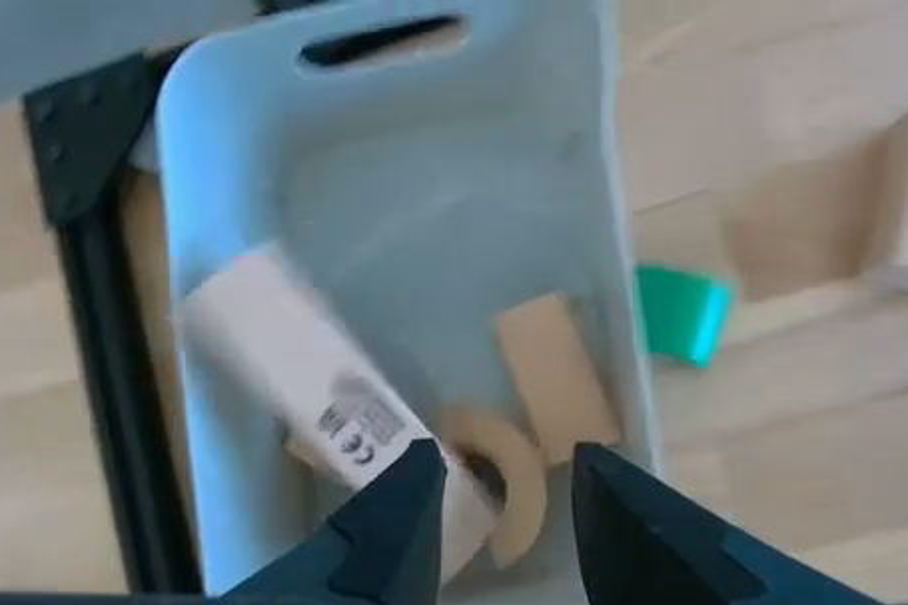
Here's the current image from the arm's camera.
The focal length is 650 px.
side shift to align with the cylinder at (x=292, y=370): left 2.4 in
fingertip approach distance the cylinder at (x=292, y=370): 3.8 in
